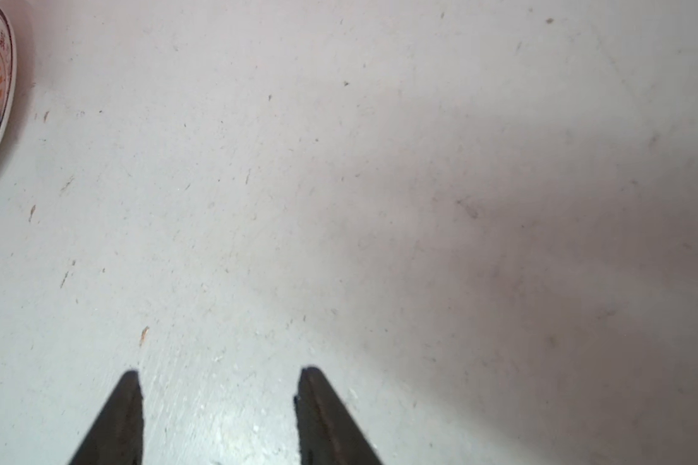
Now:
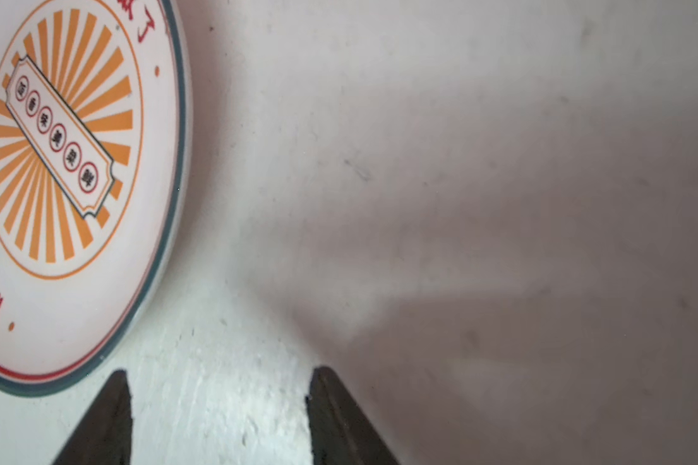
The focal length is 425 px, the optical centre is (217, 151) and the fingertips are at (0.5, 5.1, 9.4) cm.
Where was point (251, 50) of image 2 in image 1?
[381, 106]
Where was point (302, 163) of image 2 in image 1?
[420, 198]
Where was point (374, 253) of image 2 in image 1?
[476, 272]
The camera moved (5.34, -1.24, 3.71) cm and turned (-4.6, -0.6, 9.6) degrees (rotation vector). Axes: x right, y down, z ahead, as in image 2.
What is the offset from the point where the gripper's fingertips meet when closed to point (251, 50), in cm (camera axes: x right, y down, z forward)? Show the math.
Match in image 1: (381, 106)
Lens distortion: small
Without the rotation = (381, 106) rotated by (4.6, 0.6, -9.6) degrees = (376, 43)
Shift in x = 376 - 251 = 125 px
Pixels from centre = 376 - 217 = 159 px
Depth = (focal length * move right - pixels from centre * move ahead) / shift = (425 * 5.34 - 159 * 3.71) / 125 = (2269.5 - 589.89) / 125 = 1679.61 / 125 = 13.4 cm
Right of the camera ~ 1.1 cm
Down from the camera ~ -3.0 cm
Offset = (right, down, depth) - fingertips = (1.1, -3.0, 13.4) - (0.5, 5.1, 9.4) = (0.6, -8.1, 4.0) cm
Between the fingers? no
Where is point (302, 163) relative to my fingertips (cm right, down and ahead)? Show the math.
Match in image 1: (420, 198)
Lens distortion: small
Without the rotation = (420, 198) rotated by (4.6, 0.6, -9.6) degrees = (427, 129)
Shift in x = 427 - 302 = 125 px
Pixels from centre = 427 - 217 = 210 px
Depth = (focal length * move right - pixels from centre * move ahead) / shift = (425 * 5.34 - 210 * 3.71) / 125 = (2269.5 - 779.1) / 125 = 1490.4 / 125 = 11.9 cm
Right of the camera = (x - centre x) * depth / focal length = (302 - 217) * 11.9 / 425 = 2.4 cm
Down from the camera = (y - centre y) * depth / focal length = (163 - 151) * 11.9 / 425 = 0.3 cm
Offset = (right, down, depth) - fingertips = (2.4, 0.3, 11.9) - (0.5, 5.1, 9.4) = (1.9, -4.8, 2.5) cm
Between the fingers? no
